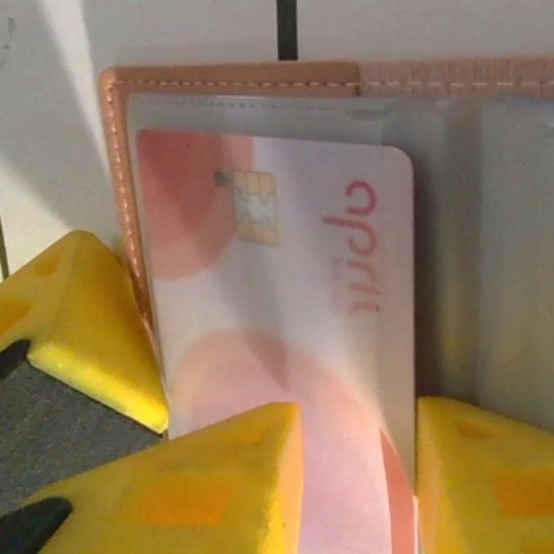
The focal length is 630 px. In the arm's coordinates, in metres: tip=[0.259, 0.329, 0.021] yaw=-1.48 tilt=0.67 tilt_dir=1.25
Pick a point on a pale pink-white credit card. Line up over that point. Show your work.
Pale pink-white credit card: pixel (296, 275)
Going straight down, the gripper lands at: (359, 430)
Offset right in the picture ≈ -0.010 m
Offset up in the picture ≈ 0.023 m
Picture right, in the arm's axes = (cos(yaw), sin(yaw)) = (cos(-1.48), sin(-1.48)) = (0.091, -0.996)
Picture up, in the arm's axes = (-sin(yaw), cos(yaw)) = (0.996, 0.091)
Move = offset right × picture right + offset up × picture up = -0.010 × (0.091, -0.996) + 0.023 × (0.996, 0.091) = (0.022, 0.012) m
New position = tip + move = (0.259, 0.329) + (0.022, 0.012) = (0.281, 0.341) m
Length of the move = √(0.022² + 0.012²) = 0.025 m
Lined up before the move (within 0.02 m)? 0.025 ≥ 0.02, so no
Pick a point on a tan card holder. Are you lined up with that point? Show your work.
Tan card holder: pixel (232, 76)
Going straight down, the gripper lands at: (359, 430)
Offset right in the picture ≈ -0.025 m
Offset up in the picture ≈ 0.053 m
Picture right, in the arm's axes = (cos(yaw), sin(yaw)) = (cos(-1.48), sin(-1.48)) = (0.091, -0.996)
Picture up, in the arm's axes = (-sin(yaw), cos(yaw)) = (0.996, 0.091)
Move = offset right × picture right + offset up × picture up = -0.025 × (0.091, -0.996) + 0.053 × (0.996, 0.091) = (0.051, 0.030) m
New position = tip + move = (0.259, 0.329) + (0.051, 0.030) = (0.310, 0.359) m
Length of the move = √(0.051² + 0.030²) = 0.059 m
Lined up (within 0.02 m)? 0.059 ≥ 0.02, so no
